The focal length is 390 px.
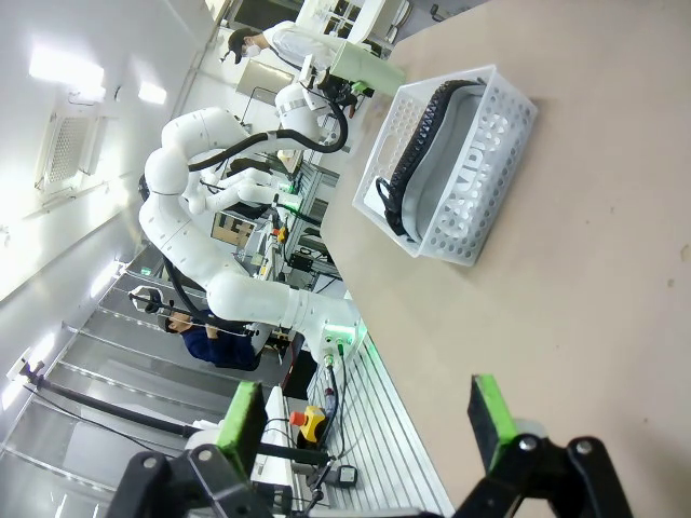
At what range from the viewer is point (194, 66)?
13.432 ft

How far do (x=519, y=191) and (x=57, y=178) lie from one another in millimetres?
2779

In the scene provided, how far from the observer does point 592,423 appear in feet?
0.706

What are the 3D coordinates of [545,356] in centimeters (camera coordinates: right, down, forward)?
(16.1, 7.3, 27.8)

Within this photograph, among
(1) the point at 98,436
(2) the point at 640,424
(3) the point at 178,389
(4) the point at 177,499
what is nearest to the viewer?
(4) the point at 177,499

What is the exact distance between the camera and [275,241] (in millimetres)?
2488

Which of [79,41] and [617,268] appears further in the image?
[79,41]

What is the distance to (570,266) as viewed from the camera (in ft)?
0.921

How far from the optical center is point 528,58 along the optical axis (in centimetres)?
39.8

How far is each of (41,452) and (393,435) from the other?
3.300 meters

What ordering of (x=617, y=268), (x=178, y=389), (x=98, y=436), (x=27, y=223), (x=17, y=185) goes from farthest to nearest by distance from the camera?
(x=178, y=389) → (x=98, y=436) → (x=27, y=223) → (x=17, y=185) → (x=617, y=268)

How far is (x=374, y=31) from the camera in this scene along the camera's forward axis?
1484 millimetres

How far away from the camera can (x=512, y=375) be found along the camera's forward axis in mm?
306

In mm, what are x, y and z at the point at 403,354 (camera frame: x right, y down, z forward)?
(75, 114, 491)

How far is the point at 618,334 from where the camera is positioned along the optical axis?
0.722ft

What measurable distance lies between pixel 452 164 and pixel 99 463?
3.482m

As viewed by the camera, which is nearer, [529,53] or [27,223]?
[529,53]

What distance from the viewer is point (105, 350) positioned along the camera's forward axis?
3.227 metres

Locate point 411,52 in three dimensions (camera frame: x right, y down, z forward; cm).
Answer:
(16.1, -51.7, 83.4)

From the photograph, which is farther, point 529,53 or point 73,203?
point 73,203

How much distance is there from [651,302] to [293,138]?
944 millimetres

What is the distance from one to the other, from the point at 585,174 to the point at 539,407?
0.199 metres

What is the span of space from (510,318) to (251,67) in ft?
15.086
